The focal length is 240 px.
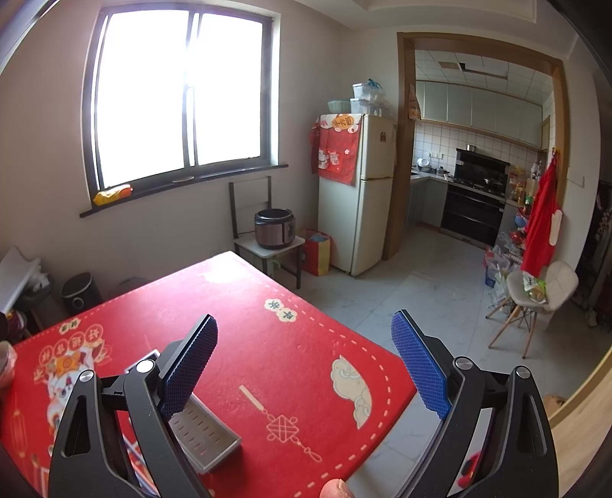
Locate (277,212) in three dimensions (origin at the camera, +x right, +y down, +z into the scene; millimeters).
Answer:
(-168, -293, 1614)

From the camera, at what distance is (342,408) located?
0.368 m

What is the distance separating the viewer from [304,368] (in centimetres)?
45.6

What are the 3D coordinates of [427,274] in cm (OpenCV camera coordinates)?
(123.3, 19.5, 207.8)

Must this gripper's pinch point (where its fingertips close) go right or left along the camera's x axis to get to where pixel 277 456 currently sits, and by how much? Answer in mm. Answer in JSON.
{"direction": "left", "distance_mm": 42}

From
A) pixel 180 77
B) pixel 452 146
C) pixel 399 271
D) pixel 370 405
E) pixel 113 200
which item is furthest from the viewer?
pixel 452 146

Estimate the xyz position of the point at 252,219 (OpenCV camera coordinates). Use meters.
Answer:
(-0.384, -0.270, 1.796)

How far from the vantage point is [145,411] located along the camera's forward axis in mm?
49

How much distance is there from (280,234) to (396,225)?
1289mm

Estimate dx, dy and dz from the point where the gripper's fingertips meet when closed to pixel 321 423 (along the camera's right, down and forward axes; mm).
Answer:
(33, 263, 213)

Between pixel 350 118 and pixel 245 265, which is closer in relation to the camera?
pixel 245 265

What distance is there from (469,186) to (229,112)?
3021 millimetres

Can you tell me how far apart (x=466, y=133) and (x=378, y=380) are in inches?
148.51

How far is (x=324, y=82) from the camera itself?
1.781 meters

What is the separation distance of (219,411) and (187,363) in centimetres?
38.1

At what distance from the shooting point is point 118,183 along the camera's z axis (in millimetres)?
1094

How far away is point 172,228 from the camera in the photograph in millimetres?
1356

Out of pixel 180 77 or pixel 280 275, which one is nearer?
pixel 180 77

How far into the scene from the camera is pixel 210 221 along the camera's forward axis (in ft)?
5.067

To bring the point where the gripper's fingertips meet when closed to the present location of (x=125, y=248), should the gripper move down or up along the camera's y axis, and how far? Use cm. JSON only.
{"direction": "up", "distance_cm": 7.1}

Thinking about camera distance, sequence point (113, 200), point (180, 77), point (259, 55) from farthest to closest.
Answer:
point (259, 55) → point (180, 77) → point (113, 200)

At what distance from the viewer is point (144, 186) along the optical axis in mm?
1203

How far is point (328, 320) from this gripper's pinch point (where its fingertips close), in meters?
0.479

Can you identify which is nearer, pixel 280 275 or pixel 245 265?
pixel 245 265

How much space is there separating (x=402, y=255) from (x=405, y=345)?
8.407 ft

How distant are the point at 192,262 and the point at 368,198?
1.391 m

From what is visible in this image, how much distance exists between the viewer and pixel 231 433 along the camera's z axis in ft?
0.936
